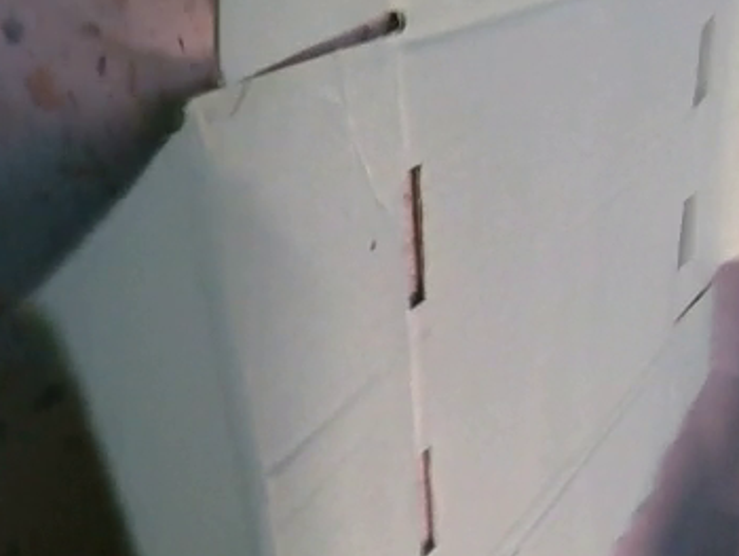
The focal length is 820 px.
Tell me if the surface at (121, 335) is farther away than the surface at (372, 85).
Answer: No
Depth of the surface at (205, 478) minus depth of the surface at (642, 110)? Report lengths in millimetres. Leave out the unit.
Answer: -124
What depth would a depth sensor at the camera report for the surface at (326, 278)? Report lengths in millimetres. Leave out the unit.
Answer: 102
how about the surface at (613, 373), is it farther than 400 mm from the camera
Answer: No
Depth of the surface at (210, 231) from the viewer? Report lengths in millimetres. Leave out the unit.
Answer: 83
